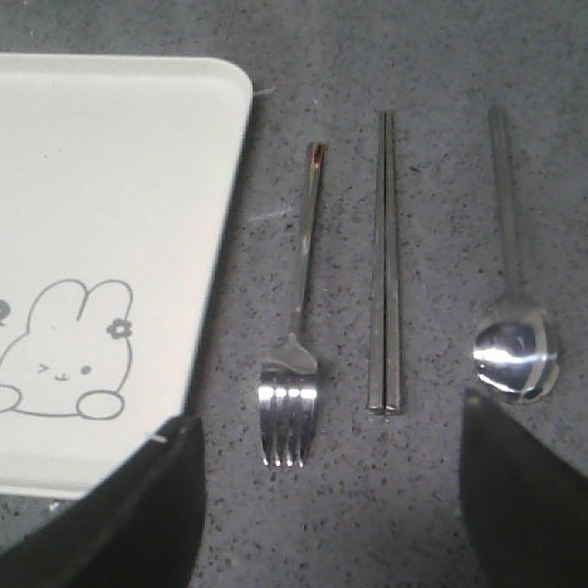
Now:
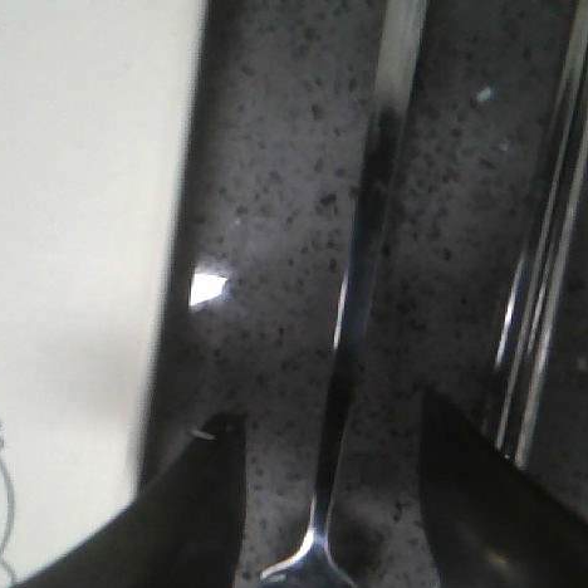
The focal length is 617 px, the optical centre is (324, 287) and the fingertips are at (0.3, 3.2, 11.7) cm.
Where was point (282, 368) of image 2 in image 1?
[272, 290]
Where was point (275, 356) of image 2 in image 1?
[269, 286]
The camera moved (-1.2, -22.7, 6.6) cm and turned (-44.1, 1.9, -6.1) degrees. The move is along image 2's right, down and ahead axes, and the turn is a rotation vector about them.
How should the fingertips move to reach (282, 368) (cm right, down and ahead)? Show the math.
In image 1: (272, 290)
Lens distortion: small
Corrected for the turn = (272, 290) rotated by (44.1, -1.9, 6.1) degrees = (259, -316)
Disparity in y = -316 - 368 = -684 px
Pixels from centre = -316 - 287 = -603 px
Depth = (focal length · move down - pixels from centre · move ahead) / disparity = (617 · (-22.7) - (-603) · 6.6) / (-684) = (-14005.9 - (-3979.8)) / (-684) = -10026.1 / (-684) = 14.7 cm
Right of the camera = (x - centre x) · depth / focal length = (282 - 324) · 14.7 / 617 = -1.0 cm
Down from the camera = (y - centre y) · depth / focal length = (368 - 287) · 14.7 / 617 = 1.9 cm
Offset = (right, down, depth) - fingertips = (-1.0, 1.9, 14.7) - (0.3, 3.2, 11.7) = (-1.3, -1.3, 3.0) cm
Between the fingers? no
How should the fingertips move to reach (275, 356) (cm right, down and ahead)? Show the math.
In image 1: (269, 286)
Lens distortion: small
Corrected for the turn = (269, 286) rotated by (44.1, -1.9, 6.1) degrees = (255, -325)
Disparity in y = -325 - 356 = -681 px
Pixels from centre = -325 - 287 = -612 px
Depth = (focal length · move down - pixels from centre · move ahead) / disparity = (617 · (-22.7) - (-612) · 6.6) / (-681) = (-14005.9 - (-4039.2)) / (-681) = -9966.7 / (-681) = 14.6 cm
Right of the camera = (x - centre x) · depth / focal length = (275 - 324) · 14.6 / 617 = -1.2 cm
Down from the camera = (y - centre y) · depth / focal length = (356 - 287) · 14.6 / 617 = 1.6 cm
Offset = (right, down, depth) - fingertips = (-1.2, 1.6, 14.6) - (0.3, 3.2, 11.7) = (-1.5, -1.6, 2.9) cm
Between the fingers? no
